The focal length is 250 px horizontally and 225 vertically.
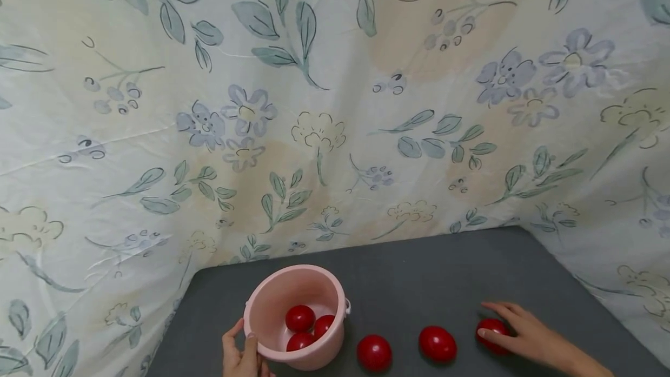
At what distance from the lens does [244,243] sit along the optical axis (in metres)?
0.736

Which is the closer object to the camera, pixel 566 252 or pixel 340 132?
pixel 340 132

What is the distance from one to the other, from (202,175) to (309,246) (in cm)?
36.9

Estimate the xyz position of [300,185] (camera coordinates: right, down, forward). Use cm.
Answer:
(-8.0, -0.7, 58.7)

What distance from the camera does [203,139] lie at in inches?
20.47

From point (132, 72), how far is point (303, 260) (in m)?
0.619

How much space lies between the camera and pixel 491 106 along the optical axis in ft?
1.715

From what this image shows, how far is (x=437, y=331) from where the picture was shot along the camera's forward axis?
1.692 feet

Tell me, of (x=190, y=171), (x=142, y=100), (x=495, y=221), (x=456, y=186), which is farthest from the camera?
(x=495, y=221)

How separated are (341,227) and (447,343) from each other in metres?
0.367

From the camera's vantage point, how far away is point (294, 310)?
23.08 inches

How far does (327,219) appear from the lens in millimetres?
690

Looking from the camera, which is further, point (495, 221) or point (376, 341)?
point (495, 221)

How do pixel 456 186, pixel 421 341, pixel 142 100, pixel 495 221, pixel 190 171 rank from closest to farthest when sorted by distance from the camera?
pixel 142 100 < pixel 421 341 < pixel 190 171 < pixel 456 186 < pixel 495 221

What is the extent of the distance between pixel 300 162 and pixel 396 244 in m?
0.423

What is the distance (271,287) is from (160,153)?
360 millimetres

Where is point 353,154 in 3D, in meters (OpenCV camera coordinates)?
(0.041, -0.085, 0.568)

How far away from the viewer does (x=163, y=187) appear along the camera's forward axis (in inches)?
19.92

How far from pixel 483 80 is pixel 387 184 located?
0.973 feet

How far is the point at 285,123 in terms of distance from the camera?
51.0 centimetres

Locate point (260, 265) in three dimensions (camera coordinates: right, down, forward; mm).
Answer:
(-237, 274, 805)

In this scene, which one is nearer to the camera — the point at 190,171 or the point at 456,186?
the point at 190,171

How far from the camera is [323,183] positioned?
1.981 feet
